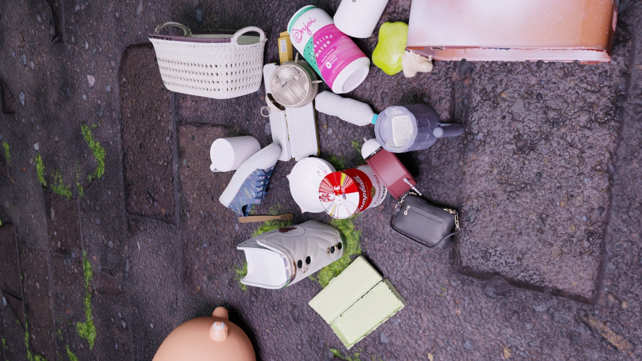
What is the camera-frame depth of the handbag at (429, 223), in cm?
83.5
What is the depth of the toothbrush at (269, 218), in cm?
107.8
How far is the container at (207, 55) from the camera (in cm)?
99.2
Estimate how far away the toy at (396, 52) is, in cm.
81.3
